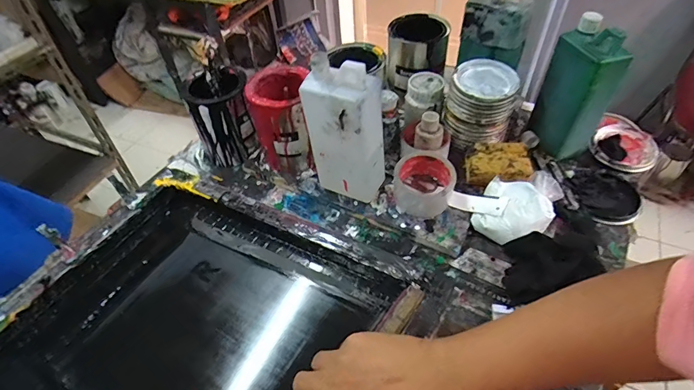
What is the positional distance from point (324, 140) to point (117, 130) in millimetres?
2128

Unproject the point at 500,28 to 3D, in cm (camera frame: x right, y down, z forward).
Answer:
(24.0, -25.9, 61.9)

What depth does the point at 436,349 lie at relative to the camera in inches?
12.87

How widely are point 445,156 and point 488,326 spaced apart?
34.6 centimetres

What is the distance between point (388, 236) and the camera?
610 mm

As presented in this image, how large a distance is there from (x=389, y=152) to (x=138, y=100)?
7.635ft

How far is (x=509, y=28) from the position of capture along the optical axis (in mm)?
614

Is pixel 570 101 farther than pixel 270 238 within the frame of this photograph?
Yes

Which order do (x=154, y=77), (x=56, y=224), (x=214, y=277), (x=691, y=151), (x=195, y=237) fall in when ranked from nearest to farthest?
(x=214, y=277), (x=195, y=237), (x=56, y=224), (x=691, y=151), (x=154, y=77)

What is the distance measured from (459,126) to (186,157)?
50.6 cm

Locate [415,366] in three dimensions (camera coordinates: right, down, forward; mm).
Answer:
(55, 138, 320)

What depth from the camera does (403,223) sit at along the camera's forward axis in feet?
1.990

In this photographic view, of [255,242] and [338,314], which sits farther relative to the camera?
[255,242]

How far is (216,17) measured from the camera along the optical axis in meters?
1.678

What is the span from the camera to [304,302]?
503 mm

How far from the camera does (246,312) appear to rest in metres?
0.510

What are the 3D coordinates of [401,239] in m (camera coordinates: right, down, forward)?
(0.082, 0.067, 0.600)

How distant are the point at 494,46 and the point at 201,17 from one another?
1.441 metres

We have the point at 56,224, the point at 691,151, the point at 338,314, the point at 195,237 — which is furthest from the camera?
the point at 691,151

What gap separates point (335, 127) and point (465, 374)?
0.345 metres

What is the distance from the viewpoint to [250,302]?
20.44 inches

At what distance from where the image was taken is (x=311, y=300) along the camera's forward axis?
0.503m

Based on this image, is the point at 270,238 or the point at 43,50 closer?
the point at 270,238
